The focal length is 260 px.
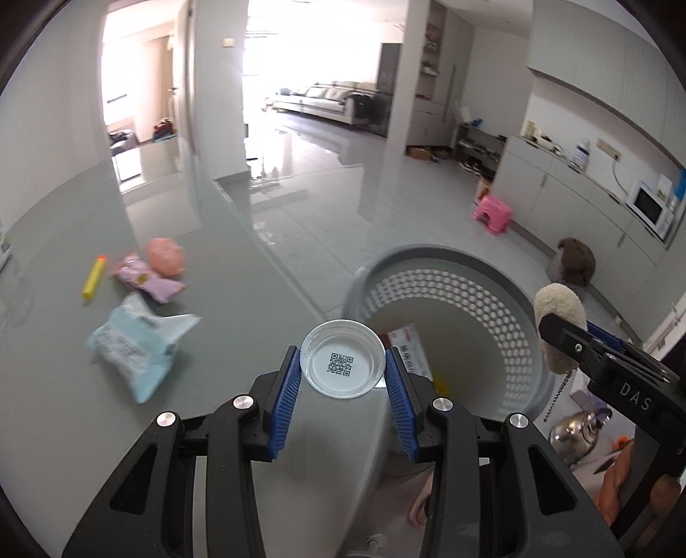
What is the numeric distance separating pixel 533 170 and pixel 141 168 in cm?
248.8

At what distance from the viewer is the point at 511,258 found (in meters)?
1.700

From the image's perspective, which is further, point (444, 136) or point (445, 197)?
point (444, 136)

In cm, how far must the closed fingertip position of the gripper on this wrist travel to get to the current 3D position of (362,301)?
13.7

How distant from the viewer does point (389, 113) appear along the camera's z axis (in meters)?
3.470

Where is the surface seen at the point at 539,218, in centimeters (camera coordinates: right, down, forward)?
(169.6, -59.4, 176.4)

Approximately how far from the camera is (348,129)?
4.038 meters

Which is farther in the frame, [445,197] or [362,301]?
[445,197]

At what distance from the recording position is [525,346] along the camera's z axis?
0.293m

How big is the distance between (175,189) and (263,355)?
38.9cm

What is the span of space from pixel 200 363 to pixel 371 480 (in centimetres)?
15.0

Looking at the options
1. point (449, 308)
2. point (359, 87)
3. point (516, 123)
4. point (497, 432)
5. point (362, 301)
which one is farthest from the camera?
point (359, 87)

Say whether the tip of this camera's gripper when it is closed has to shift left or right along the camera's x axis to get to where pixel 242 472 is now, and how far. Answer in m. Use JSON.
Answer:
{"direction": "left", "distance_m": 0.024}

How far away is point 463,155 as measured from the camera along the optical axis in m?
3.364

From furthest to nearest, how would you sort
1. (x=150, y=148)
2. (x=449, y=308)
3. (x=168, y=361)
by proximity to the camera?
(x=150, y=148)
(x=449, y=308)
(x=168, y=361)

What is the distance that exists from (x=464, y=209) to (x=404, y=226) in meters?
0.821

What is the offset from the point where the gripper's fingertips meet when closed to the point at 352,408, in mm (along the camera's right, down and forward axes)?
(6, 49, 38)

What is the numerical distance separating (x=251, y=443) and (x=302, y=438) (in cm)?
10.3

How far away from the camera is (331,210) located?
1867 millimetres

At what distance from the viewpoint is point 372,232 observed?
5.594ft

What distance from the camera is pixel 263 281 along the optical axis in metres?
0.246

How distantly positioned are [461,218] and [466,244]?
41.3 centimetres

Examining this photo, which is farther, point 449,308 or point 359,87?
point 359,87

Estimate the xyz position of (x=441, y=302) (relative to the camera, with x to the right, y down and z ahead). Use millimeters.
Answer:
(156, 24, 398)

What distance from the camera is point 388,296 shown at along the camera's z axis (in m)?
0.371

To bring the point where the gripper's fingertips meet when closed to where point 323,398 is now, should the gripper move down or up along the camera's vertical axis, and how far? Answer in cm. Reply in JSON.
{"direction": "down", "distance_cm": 4.3}

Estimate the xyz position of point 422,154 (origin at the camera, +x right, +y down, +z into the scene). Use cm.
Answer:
(105.9, -179.4, 312.3)
